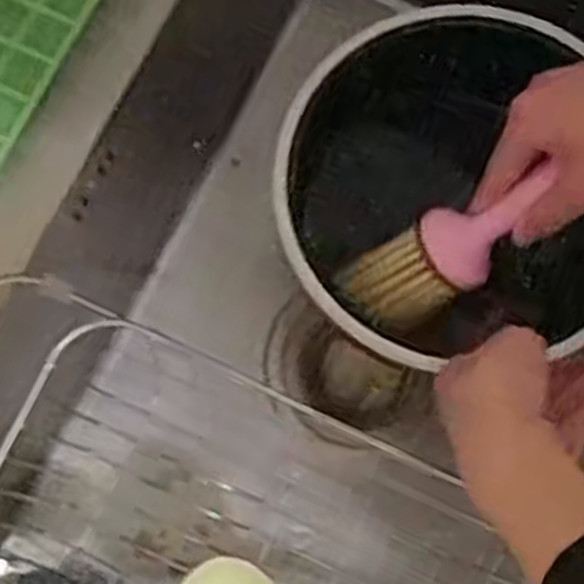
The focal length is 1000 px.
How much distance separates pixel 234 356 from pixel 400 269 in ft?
0.585

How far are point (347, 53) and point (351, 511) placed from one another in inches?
11.63

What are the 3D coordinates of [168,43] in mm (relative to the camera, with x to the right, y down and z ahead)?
(-83, -167, 670)

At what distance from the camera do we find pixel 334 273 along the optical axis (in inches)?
26.50

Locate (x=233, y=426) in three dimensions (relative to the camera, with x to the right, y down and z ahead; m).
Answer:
(-0.040, 0.091, 0.679)

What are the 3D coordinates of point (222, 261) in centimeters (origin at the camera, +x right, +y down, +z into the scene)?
(-5.0, -2.2, 71.9)

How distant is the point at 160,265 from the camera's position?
27.83 inches

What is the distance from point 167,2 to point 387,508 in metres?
0.346

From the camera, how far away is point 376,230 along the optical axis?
0.673 meters

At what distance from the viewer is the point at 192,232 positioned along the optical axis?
2.331ft

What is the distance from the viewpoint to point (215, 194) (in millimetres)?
709

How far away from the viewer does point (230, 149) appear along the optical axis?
2.303 ft

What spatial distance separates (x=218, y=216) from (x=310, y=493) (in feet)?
0.667

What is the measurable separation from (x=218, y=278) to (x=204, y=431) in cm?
11.0

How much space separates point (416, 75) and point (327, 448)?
9.84 inches

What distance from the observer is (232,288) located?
0.721 meters

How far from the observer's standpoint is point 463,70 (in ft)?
2.062

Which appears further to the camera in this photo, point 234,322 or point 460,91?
point 234,322

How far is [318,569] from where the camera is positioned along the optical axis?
2.185ft
